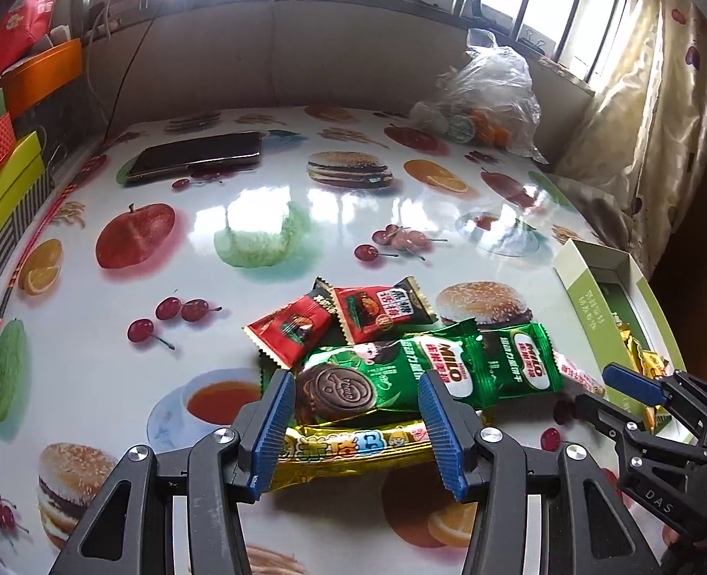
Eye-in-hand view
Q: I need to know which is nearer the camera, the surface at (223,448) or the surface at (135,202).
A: the surface at (223,448)
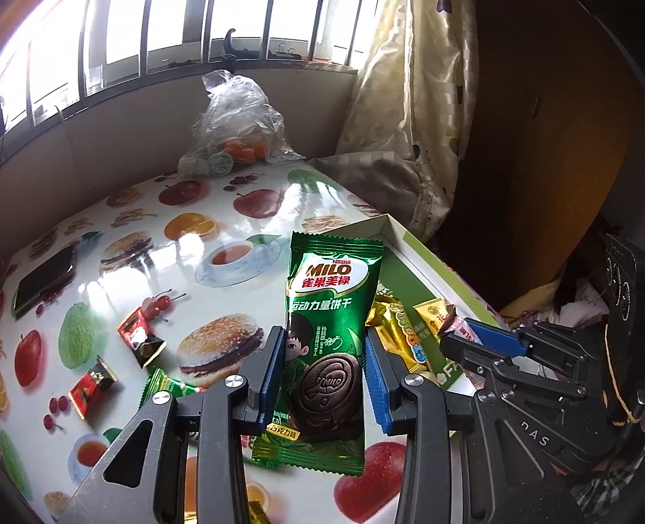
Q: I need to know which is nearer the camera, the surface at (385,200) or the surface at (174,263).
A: the surface at (174,263)
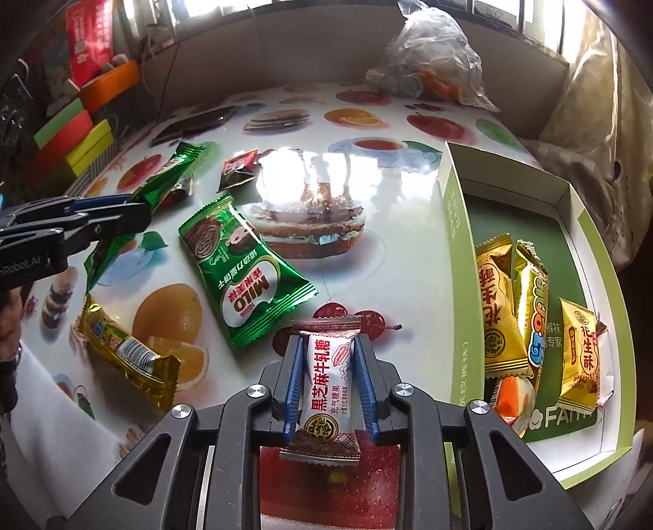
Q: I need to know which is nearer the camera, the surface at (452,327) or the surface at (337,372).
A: the surface at (337,372)
